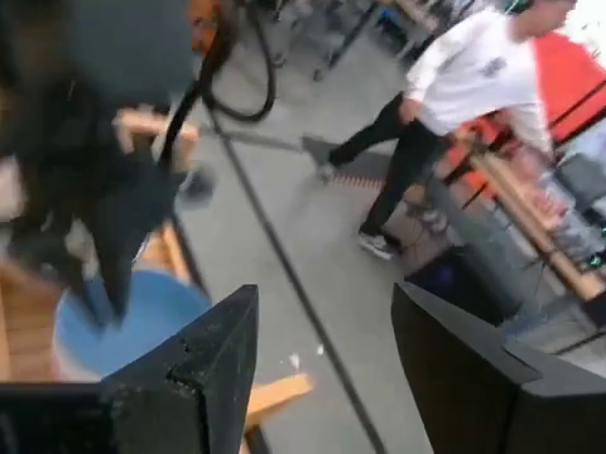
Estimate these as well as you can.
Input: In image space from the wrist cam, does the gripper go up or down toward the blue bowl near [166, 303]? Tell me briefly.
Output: Camera frame says down.
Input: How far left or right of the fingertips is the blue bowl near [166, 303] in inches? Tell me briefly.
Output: For the blue bowl near [166, 303]: 5.7 inches to the left.
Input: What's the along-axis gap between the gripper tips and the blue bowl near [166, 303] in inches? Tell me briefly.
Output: 12.0 inches.
